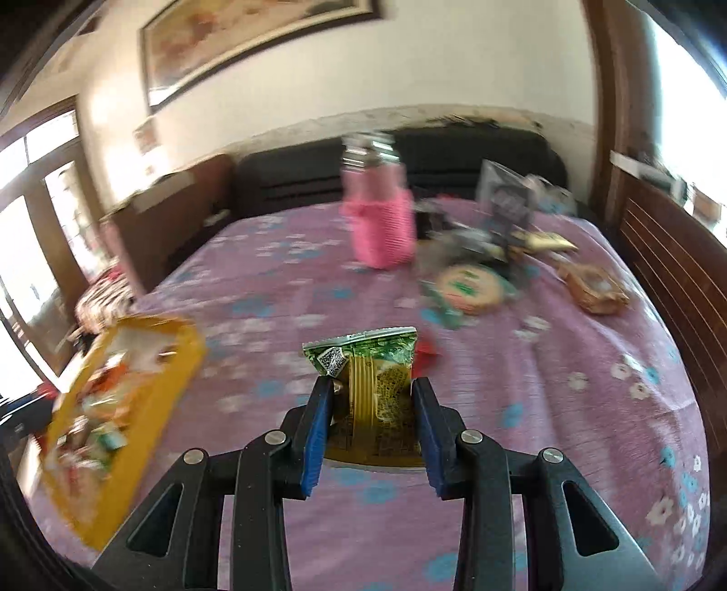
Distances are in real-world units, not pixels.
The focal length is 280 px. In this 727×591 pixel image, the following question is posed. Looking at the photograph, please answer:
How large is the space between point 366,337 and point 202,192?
1714mm

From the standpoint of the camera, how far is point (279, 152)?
1321mm

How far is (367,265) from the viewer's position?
39.5 cm

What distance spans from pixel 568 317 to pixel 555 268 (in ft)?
0.352

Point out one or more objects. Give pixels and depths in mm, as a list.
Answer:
- green snack packet (368, 359): 117 mm

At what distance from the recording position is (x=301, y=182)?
134.8 cm

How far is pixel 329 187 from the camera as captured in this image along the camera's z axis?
1328 millimetres

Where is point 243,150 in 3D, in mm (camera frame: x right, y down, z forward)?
(-851, -1080, 1493)

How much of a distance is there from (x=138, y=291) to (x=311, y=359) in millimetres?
1523

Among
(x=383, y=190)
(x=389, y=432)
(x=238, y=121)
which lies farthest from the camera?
(x=238, y=121)

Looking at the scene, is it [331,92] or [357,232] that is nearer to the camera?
[357,232]

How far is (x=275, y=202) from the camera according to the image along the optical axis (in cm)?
141.8

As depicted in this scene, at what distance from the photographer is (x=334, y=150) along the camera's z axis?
1.253 m

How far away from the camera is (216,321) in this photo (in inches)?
13.67

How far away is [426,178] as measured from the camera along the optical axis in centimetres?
122.8

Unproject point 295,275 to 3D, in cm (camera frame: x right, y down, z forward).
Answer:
(-11.5, -5.6, 41.1)

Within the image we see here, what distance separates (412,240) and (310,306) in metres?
0.171

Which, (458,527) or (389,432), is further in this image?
(458,527)
